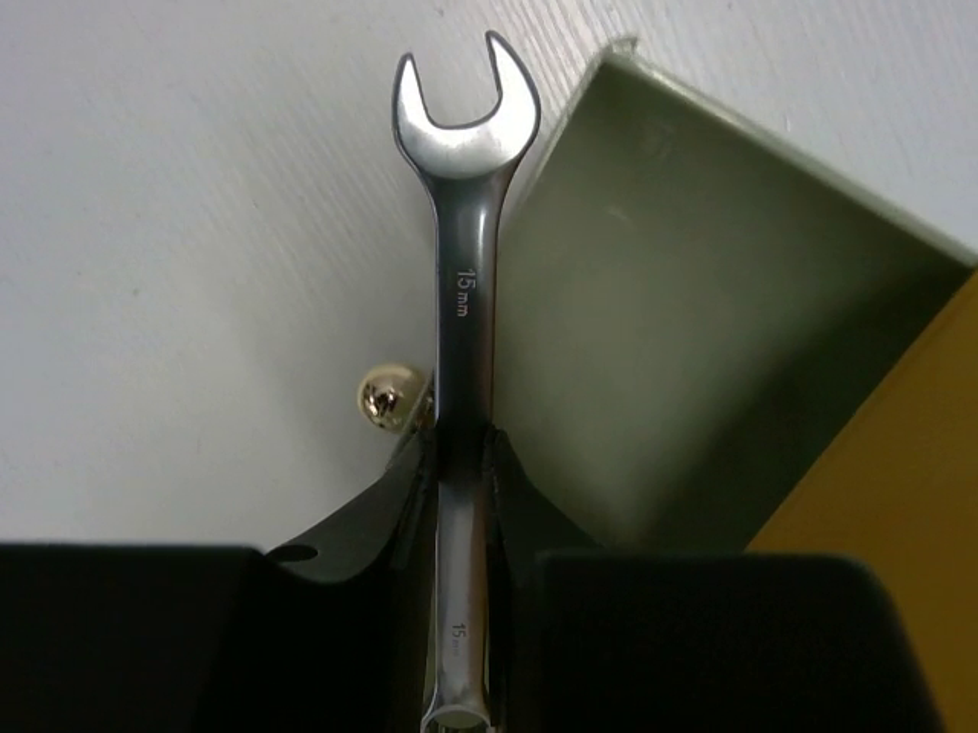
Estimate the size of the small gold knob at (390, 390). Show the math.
Actual size ~ 2.0 cm
Opposite edges: (374, 424), (403, 365)
Size in the image = sqrt((403 - 374)**2 + (424 - 365)**2) = 66 px
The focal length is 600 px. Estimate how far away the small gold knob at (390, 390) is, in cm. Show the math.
Depth = focal length * actual size / size in the image = 600 * 2.0 / 66 = 18.2 cm
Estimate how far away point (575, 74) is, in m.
0.21
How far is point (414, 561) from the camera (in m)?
0.09
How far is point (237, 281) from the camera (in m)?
0.23
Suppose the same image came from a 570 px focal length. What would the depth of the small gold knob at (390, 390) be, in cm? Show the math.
Depth = focal length * actual size / size in the image = 570 * 2.0 / 66 = 17.3 cm
